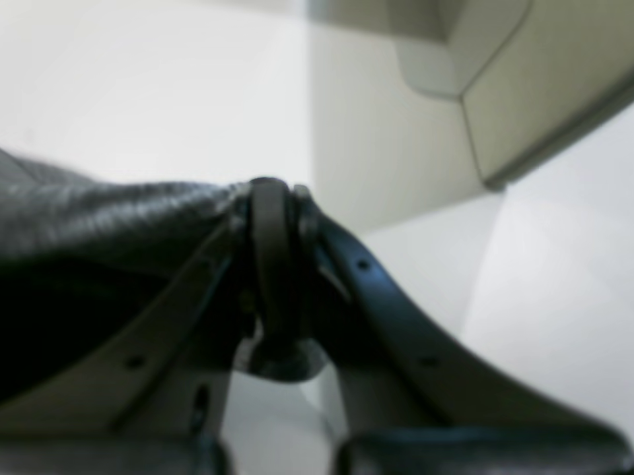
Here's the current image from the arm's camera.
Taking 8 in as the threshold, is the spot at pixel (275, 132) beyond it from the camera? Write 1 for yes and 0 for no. 1
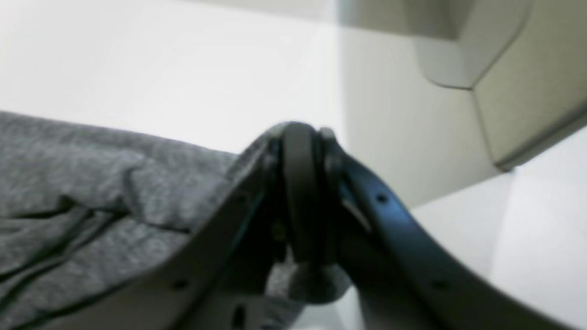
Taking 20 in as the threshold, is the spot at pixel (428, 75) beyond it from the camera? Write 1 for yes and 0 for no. 0
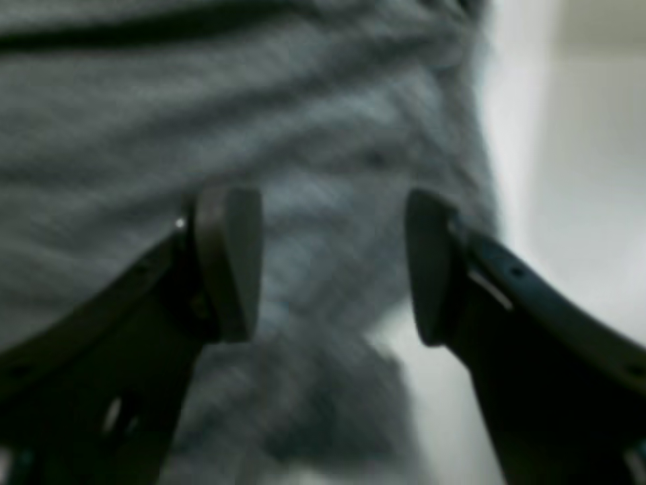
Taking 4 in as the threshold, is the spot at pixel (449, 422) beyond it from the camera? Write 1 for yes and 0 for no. 1
